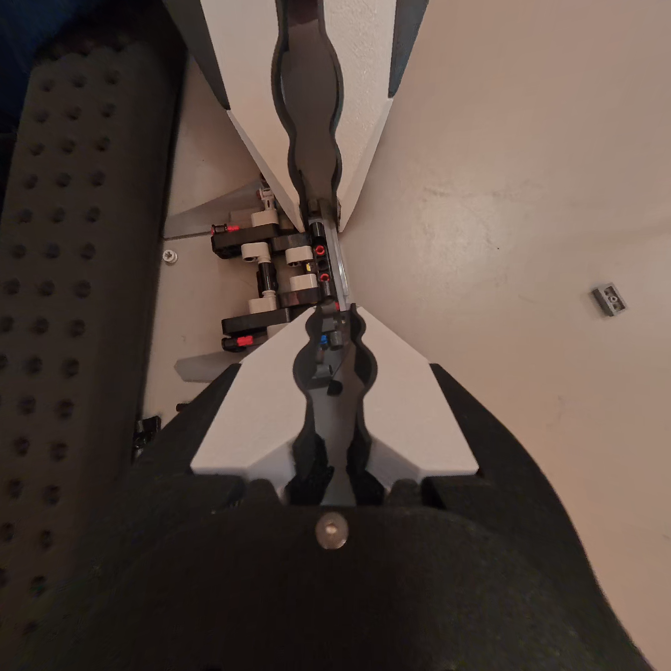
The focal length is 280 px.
Seen from the camera, of the spot at pixel (x=316, y=43) and the spot at pixel (x=19, y=449) the further one is the spot at pixel (x=316, y=43).
The camera is separated from the spot at pixel (x=462, y=312) by 16 centimetres.
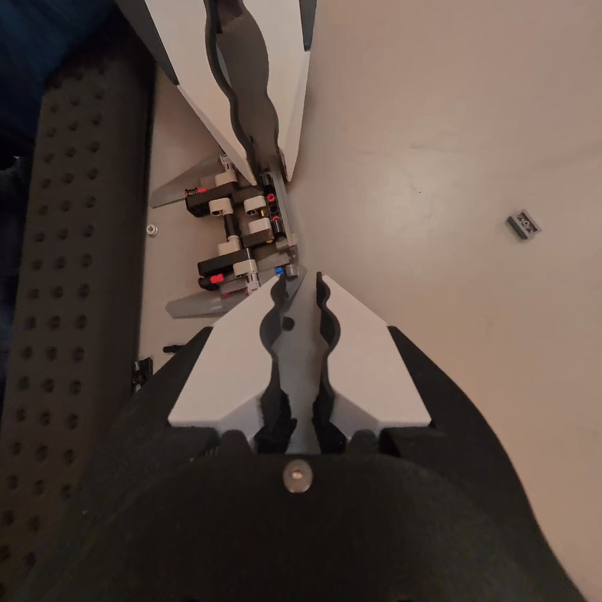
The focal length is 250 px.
Seen from the camera, of the spot at pixel (x=411, y=13) and the spot at pixel (x=229, y=130) the further one is the spot at pixel (x=411, y=13).
The camera is separated from the spot at pixel (x=235, y=235) by 16 centimetres.
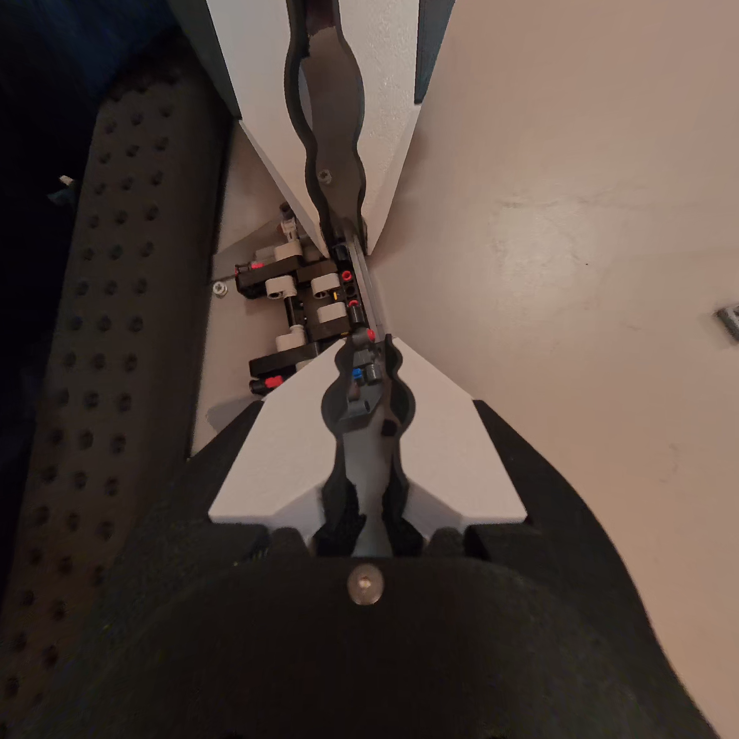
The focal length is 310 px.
The camera is separated from the spot at pixel (x=374, y=164) by 13 centimetres.
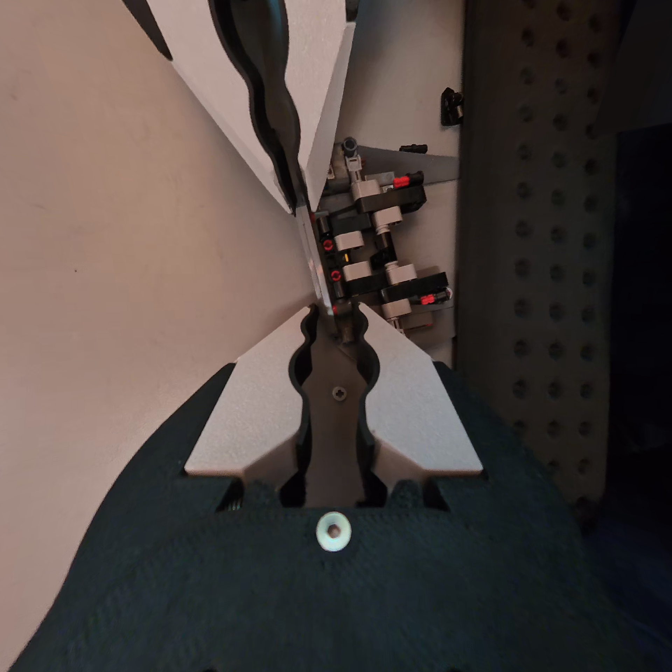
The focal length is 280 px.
The camera is separated from the spot at pixel (x=201, y=469) by 6 centimetres.
